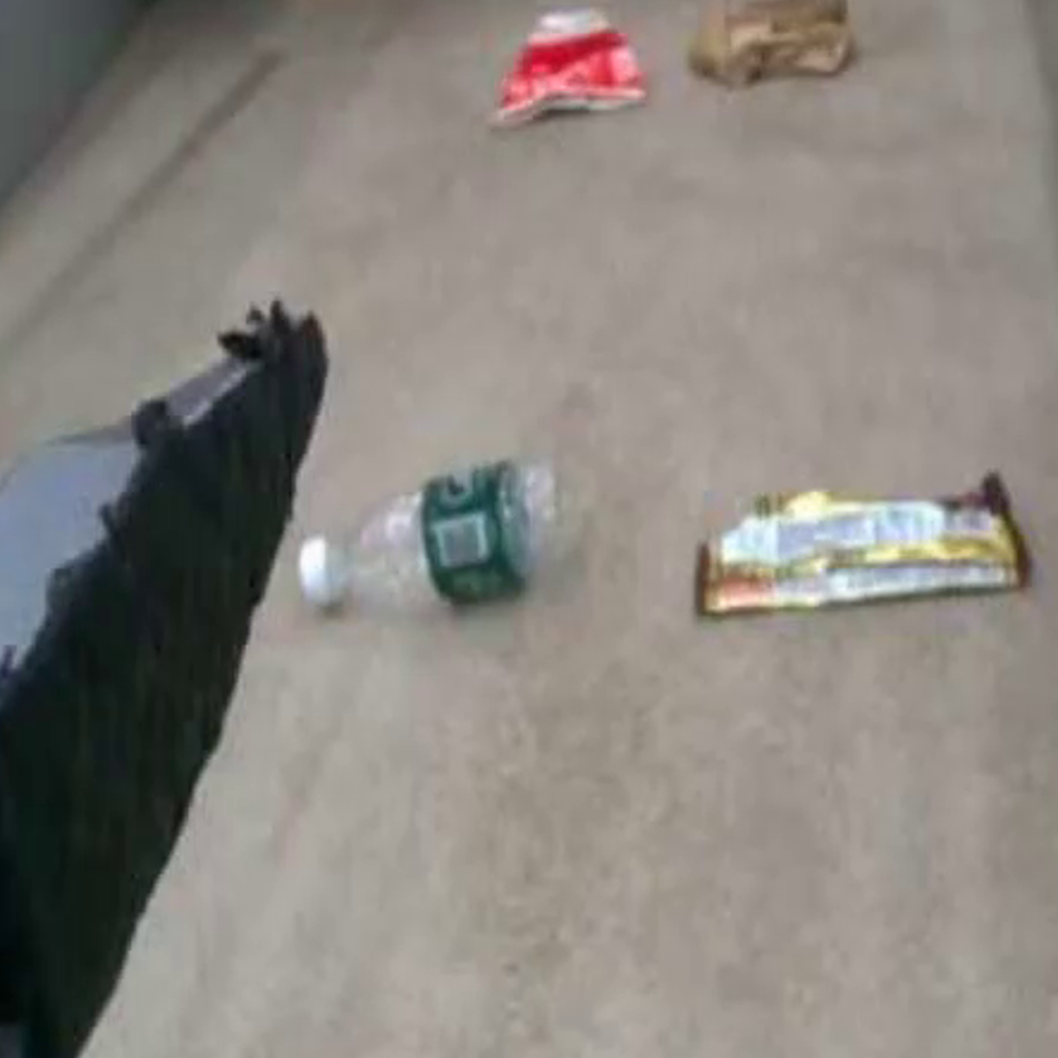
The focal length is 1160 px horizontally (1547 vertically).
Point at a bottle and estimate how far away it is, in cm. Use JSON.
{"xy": [469, 540], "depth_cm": 74.1}
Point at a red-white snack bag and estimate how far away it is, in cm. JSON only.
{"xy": [574, 63], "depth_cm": 130.0}
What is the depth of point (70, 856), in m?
0.077
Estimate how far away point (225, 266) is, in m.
1.144
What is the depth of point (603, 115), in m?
1.281
